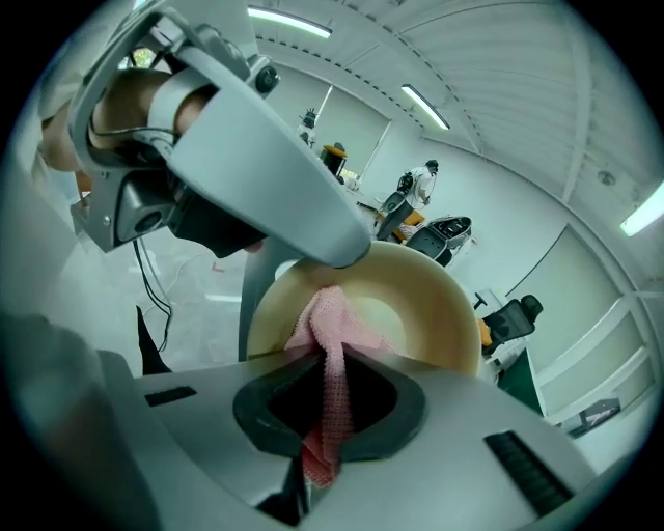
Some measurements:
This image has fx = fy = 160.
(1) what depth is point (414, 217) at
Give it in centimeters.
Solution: 327.6 cm
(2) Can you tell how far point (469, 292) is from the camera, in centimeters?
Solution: 209.5 cm
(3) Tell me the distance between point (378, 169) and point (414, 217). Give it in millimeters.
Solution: 1791 mm
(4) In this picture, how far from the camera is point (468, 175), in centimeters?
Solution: 247.2 cm
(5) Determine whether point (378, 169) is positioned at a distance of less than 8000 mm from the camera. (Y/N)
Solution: Y
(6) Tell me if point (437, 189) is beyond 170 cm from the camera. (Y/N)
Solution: Y
